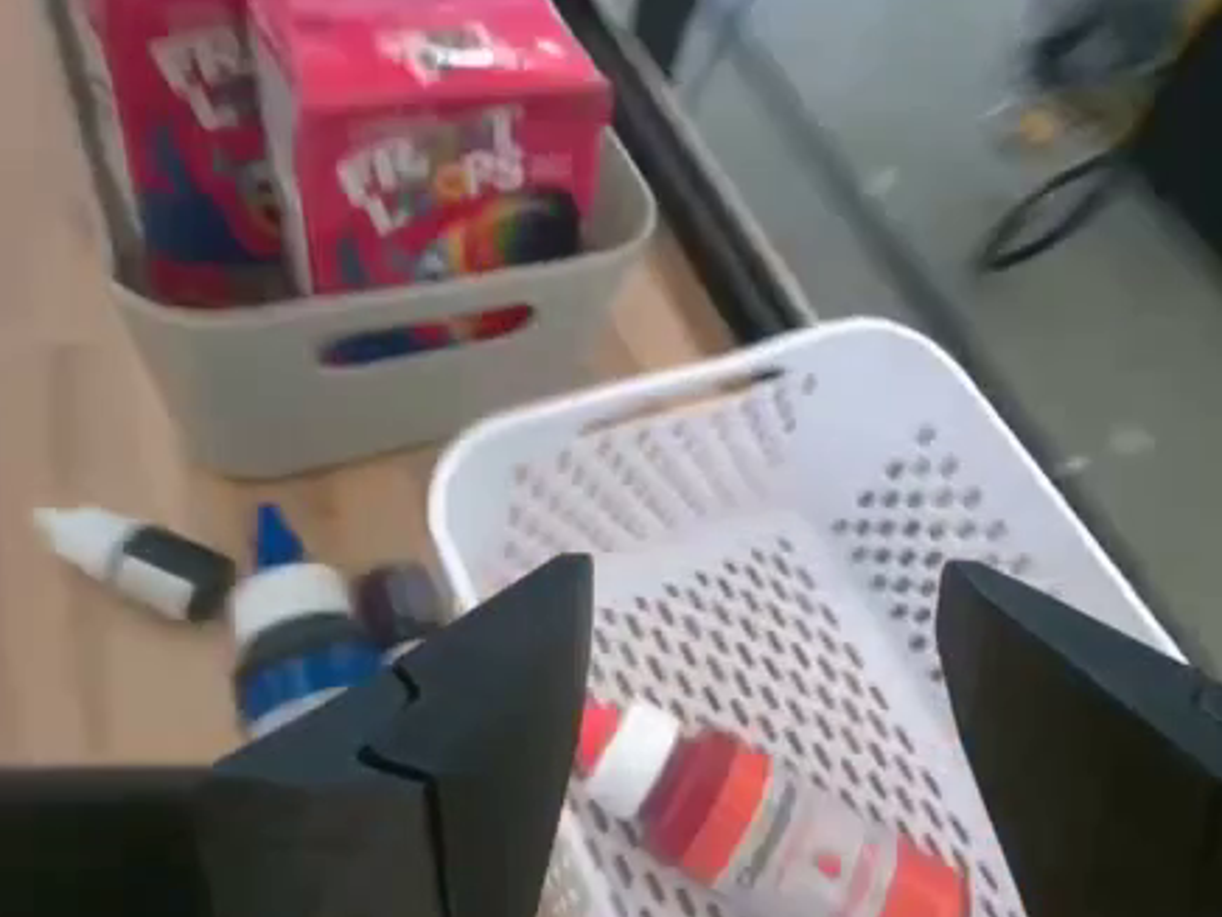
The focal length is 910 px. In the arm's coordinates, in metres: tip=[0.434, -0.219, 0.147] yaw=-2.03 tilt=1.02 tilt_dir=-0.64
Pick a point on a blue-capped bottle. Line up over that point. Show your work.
Blue-capped bottle: pixel (292, 623)
Where the gripper would land: (568, 860)
Error right in the image ≈ -0.074 m
Error up in the image ≈ 0.042 m
Image right, in the arm's axes = (cos(yaw), sin(yaw)) = (cos(-2.03), sin(-2.03)) = (-0.443, -0.896)
Image up, in the arm's axes = (-sin(yaw), cos(yaw)) = (0.896, -0.443)
Move = error right * image right + error up * image up = -0.074 * (-0.443, -0.896) + 0.042 * (0.896, -0.443) = (0.070, 0.048) m
New position = tip + move = (0.434, -0.219) + (0.070, 0.048) = (0.504, -0.171) m
Length of the move = sqrt(0.070^2 + 0.048^2) = 0.085 m
Already lined up (within 0.02 m)? 0.085 >= 0.02, so no
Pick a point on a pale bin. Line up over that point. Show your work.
Pale bin: pixel (385, 346)
Where the gripper would land: (568, 860)
Error right in the image ≈ -0.068 m
Error up in the image ≈ 0.107 m
Image right, in the arm's axes = (cos(yaw), sin(yaw)) = (cos(-2.03), sin(-2.03)) = (-0.443, -0.896)
Image up, in the arm's axes = (-sin(yaw), cos(yaw)) = (0.896, -0.443)
Move = error right * image right + error up * image up = -0.068 * (-0.443, -0.896) + 0.107 * (0.896, -0.443) = (0.126, 0.014) m
New position = tip + move = (0.434, -0.219) + (0.126, 0.014) = (0.560, -0.205) m
Length of the move = sqrt(0.126^2 + 0.014^2) = 0.127 m
Already lined up (within 0.02 m)? 0.127 >= 0.02, so no
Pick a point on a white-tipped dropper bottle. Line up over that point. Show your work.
White-tipped dropper bottle: pixel (141, 556)
Where the gripper would land: (568, 860)
Error right in the image ≈ -0.117 m
Error up in the image ≈ 0.060 m
Image right, in the arm's axes = (cos(yaw), sin(yaw)) = (cos(-2.03), sin(-2.03)) = (-0.443, -0.896)
Image up, in the arm's axes = (-sin(yaw), cos(yaw)) = (0.896, -0.443)
Move = error right * image right + error up * image up = -0.117 * (-0.443, -0.896) + 0.060 * (0.896, -0.443) = (0.106, 0.078) m
New position = tip + move = (0.434, -0.219) + (0.106, 0.078) = (0.540, -0.141) m
Length of the move = sqrt(0.106^2 + 0.078^2) = 0.132 m
Already lined up (within 0.02 m)? 0.132 >= 0.02, so no
